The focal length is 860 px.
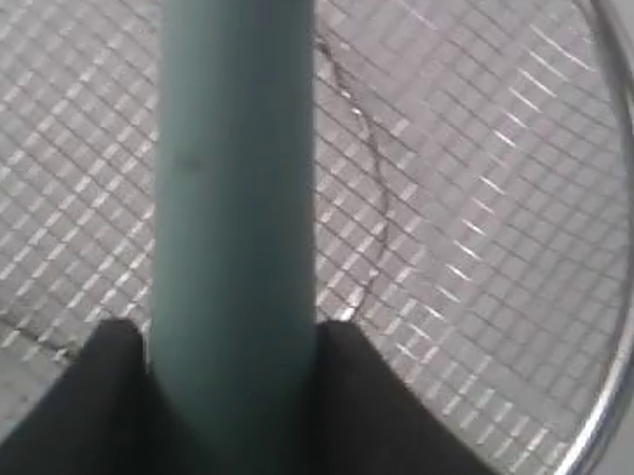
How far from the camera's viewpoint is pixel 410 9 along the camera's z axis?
230 millimetres

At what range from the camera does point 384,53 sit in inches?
9.26

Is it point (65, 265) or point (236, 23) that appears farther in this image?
point (65, 265)

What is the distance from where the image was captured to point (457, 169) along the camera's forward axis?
0.237m

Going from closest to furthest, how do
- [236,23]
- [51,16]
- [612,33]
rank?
[236,23] → [612,33] → [51,16]

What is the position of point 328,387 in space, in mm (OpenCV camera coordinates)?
(1, 17, 103)

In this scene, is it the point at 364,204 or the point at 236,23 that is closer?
the point at 236,23

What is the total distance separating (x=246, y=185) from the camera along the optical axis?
0.100 metres

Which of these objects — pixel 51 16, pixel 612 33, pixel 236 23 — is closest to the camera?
pixel 236 23

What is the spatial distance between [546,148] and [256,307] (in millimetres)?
163

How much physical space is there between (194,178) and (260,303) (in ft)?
0.055

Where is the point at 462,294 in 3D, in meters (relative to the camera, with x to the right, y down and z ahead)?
(0.039, 0.015, 0.244)

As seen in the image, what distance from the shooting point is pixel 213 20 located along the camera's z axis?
0.098m

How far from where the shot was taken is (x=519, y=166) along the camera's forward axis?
0.800 feet

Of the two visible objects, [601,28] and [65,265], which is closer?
[601,28]

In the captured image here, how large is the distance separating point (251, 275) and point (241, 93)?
0.071 feet

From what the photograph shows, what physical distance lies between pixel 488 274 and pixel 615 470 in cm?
6.2

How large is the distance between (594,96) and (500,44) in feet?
0.113

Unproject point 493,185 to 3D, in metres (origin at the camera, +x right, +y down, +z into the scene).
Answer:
(0.048, -0.015, 0.241)

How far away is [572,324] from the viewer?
0.818ft

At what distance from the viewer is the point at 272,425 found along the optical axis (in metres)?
0.104

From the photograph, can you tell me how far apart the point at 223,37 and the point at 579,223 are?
0.173 m

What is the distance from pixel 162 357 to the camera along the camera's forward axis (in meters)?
0.103
